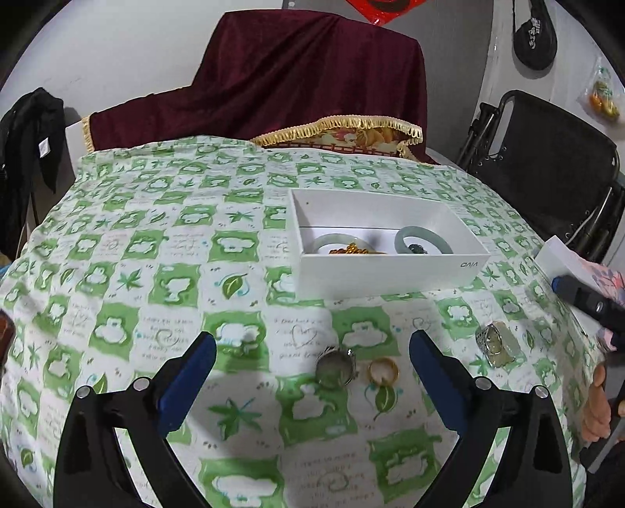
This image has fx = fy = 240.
[INFO] estimated depth of the point at (336, 335) (centimeters): 16.1
[INFO] depth to the point at (340, 118) (centimeters): 40.8
[INFO] sensor-to-point at (362, 312) distance (centimeters): 17.8
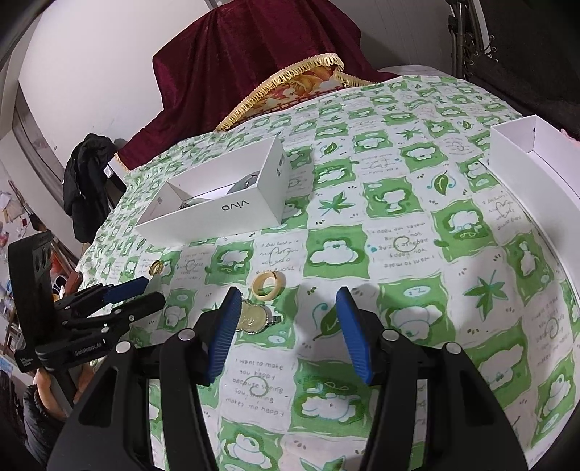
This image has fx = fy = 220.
[INFO] estimated depth of the point at (183, 307) (centimeters): 17.5
[INFO] depth to the point at (237, 268) (centimeters): 18.1
[INFO] sensor-to-point at (240, 271) distance (centimeters): 17.8
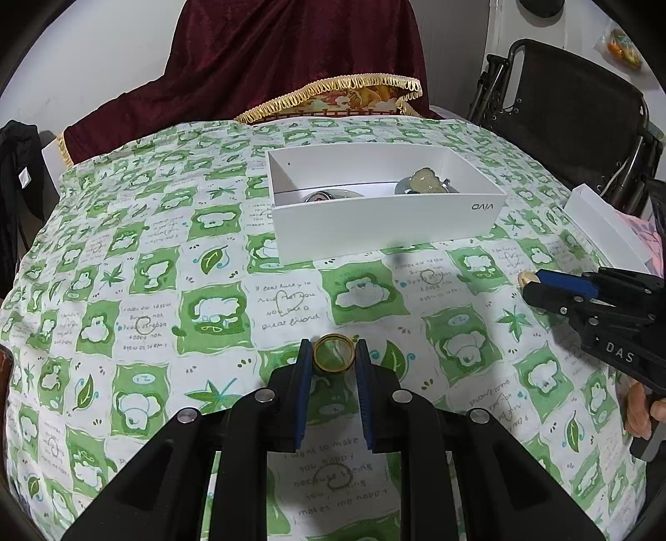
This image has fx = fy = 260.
[INFO] estimated depth of the point at (438, 126) (centimeters): 41.0
[INFO] depth to the point at (264, 428) (centimeters): 6.4
[INFO] sensor-to-point at (410, 435) distance (centimeters): 6.1
